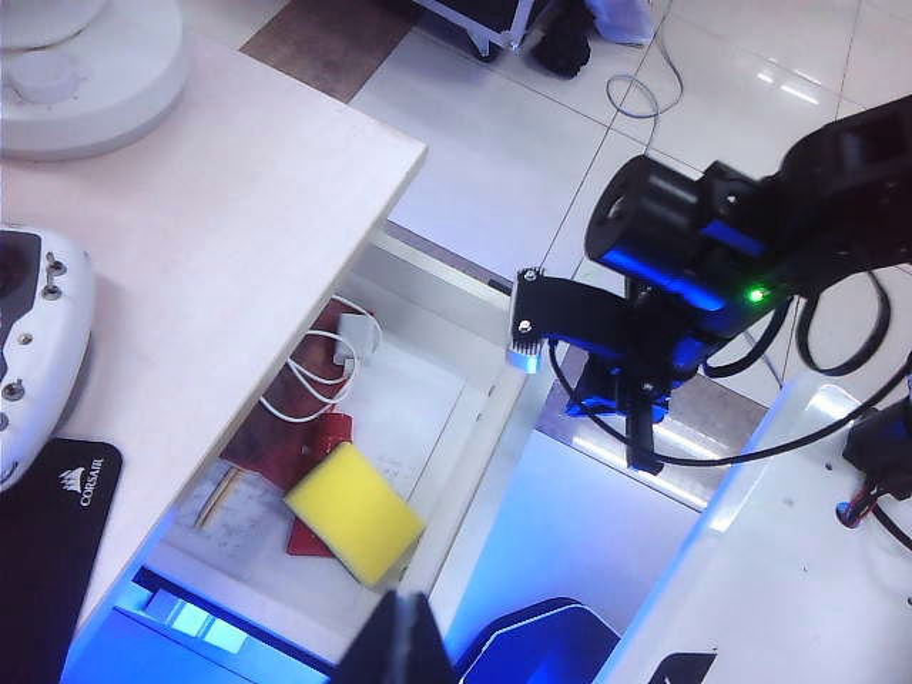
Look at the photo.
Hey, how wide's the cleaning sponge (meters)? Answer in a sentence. The cleaning sponge has a width of 0.07 m.
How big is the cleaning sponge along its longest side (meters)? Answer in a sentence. Along its longest axis, the cleaning sponge measures 0.10 m.
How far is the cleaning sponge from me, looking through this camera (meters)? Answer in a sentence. In this image, the depth of the cleaning sponge is roughly 0.54 m.
